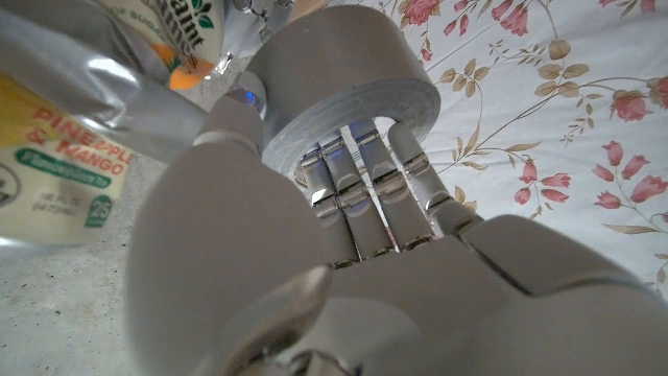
Using depth, how far is the grey tape roll @ 350,72 from point 476,137? Answer in a sentence.

The distance is about 13.8 inches.

From where this photo was taken, how far away is the grey tape roll @ 350,72? Answer in a sentence.

I'd estimate 3.7 inches.

Out of point 467,147 and point 594,224, which one is the farther away? Tell me briefly.

point 467,147

